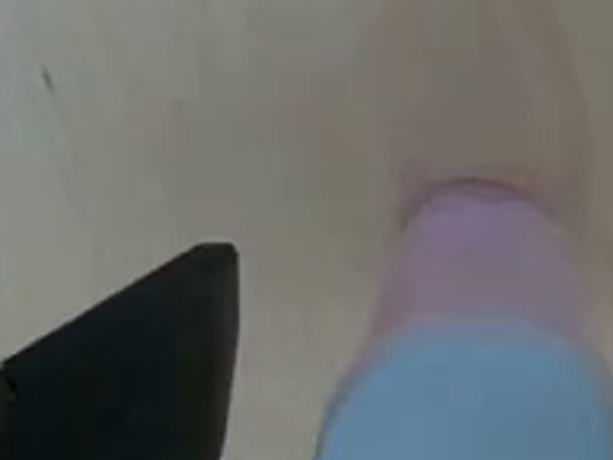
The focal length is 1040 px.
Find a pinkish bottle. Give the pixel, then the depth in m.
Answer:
(467, 416), 0.087 m

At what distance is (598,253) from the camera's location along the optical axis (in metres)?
0.144

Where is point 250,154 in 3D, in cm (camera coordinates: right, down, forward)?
(-0.8, -1.1, 14.8)

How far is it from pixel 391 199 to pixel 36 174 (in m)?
0.052

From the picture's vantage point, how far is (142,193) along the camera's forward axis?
153mm

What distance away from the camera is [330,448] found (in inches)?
3.52

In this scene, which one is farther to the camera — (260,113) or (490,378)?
(260,113)

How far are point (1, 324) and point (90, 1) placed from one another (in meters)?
0.052

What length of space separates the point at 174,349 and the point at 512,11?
76 millimetres

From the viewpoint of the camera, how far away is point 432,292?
9.7cm

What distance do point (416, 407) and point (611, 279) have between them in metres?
0.067

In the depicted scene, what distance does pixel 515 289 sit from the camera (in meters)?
0.096

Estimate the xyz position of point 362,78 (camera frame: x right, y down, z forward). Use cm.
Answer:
(0.8, -2.1, 14.2)

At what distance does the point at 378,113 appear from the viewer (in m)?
0.143

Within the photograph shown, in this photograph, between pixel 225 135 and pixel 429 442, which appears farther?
pixel 225 135

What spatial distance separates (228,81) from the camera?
146 mm

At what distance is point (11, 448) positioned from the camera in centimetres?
6.7
